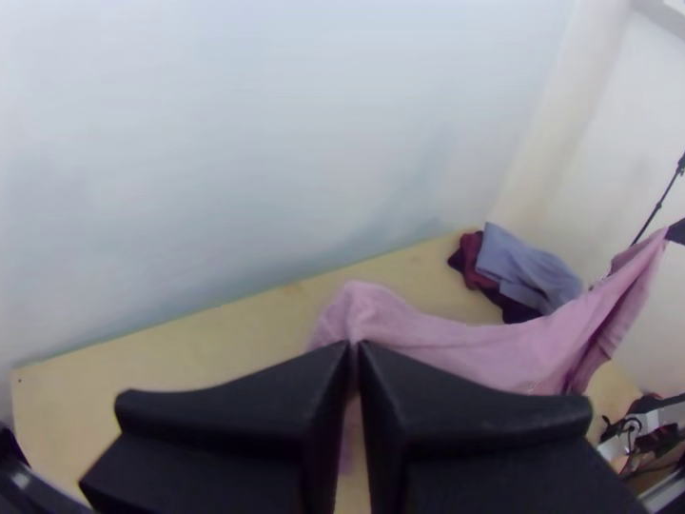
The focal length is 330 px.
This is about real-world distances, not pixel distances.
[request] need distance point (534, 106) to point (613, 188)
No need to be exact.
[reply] 1.07 m.
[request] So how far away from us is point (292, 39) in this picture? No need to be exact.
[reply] 0.37 m.
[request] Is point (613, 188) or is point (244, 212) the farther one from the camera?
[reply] Point (613, 188).
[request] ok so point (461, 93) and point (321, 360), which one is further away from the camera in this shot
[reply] Point (461, 93).
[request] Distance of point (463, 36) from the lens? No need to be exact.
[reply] 0.52 m.
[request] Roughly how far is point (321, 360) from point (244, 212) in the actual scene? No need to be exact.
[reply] 0.47 m.
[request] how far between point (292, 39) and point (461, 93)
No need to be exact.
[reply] 0.43 m.
